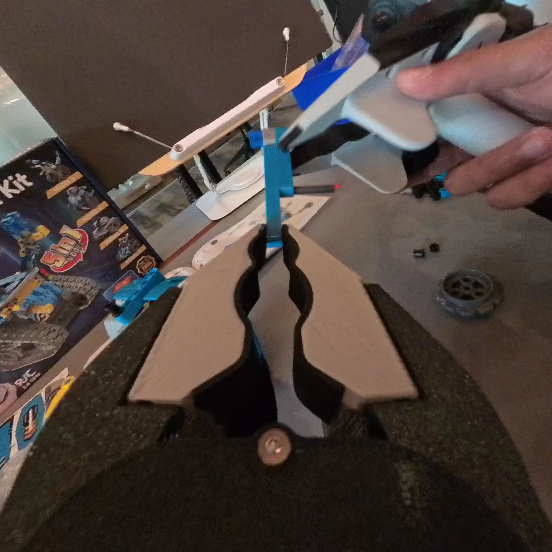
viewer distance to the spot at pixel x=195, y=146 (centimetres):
42.9
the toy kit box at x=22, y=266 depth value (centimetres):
36.1
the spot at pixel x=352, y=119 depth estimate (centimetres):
15.1
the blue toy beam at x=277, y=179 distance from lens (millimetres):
157
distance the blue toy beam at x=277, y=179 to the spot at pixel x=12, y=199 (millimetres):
356
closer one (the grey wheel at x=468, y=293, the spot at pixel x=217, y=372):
spot at pixel x=217, y=372
